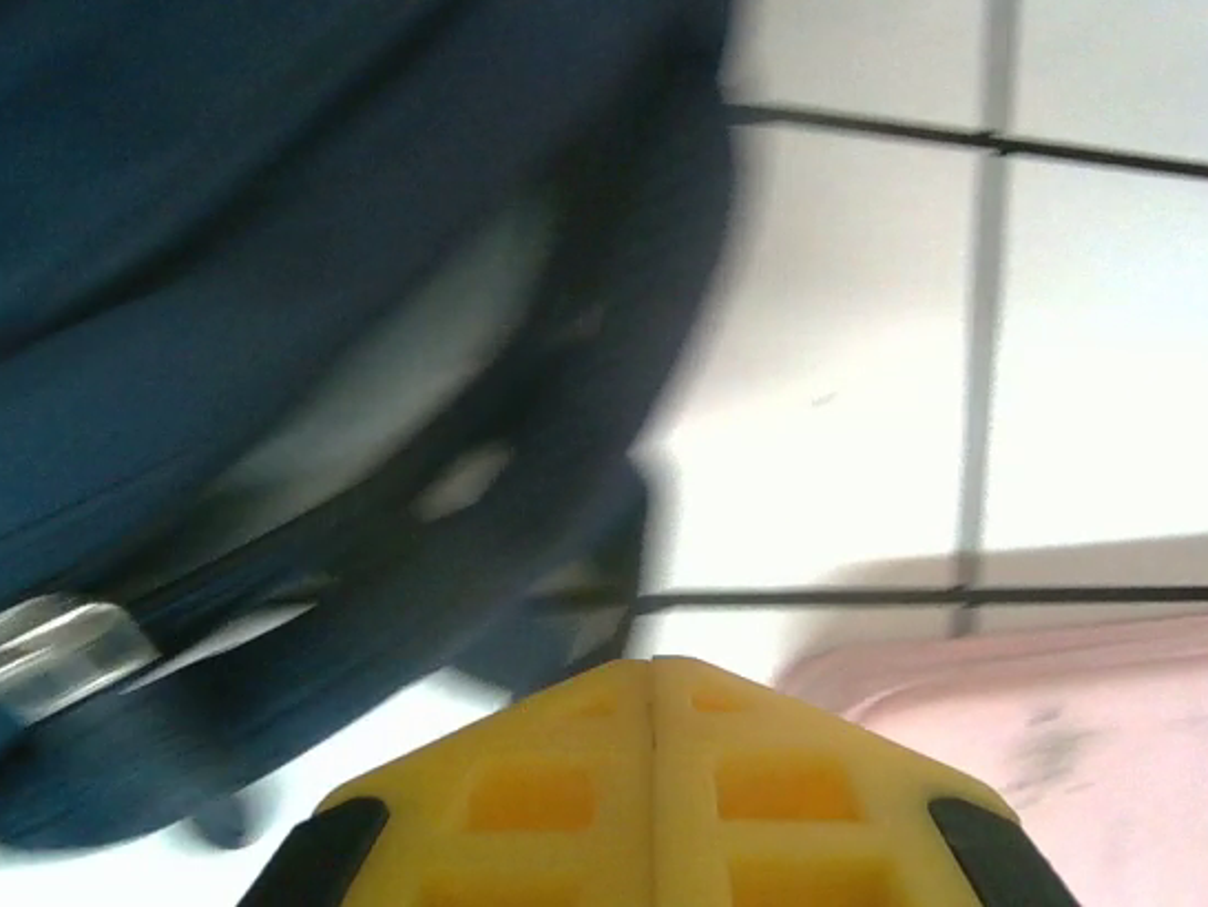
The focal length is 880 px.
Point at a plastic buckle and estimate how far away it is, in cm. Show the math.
Position in the image: (51, 651)
Endpoints: (7, 611), (57, 710)
Apparent span = √((57 - 7)² + (710 - 611)²) = 111 px
Real span ≈ 1.8 cm
Distance = focal length × real span / apparent span = 880 × 1.8 / 111 = 14.3 cm
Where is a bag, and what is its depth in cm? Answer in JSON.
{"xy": [308, 131], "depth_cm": 15.1}
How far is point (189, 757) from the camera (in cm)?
14.7
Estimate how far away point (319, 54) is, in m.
0.151
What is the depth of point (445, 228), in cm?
15.7
